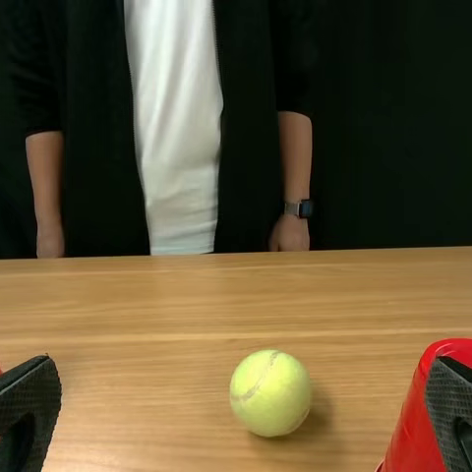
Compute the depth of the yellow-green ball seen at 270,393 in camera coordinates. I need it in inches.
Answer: 11.0 inches
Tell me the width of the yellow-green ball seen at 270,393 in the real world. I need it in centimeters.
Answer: 6.4 centimeters
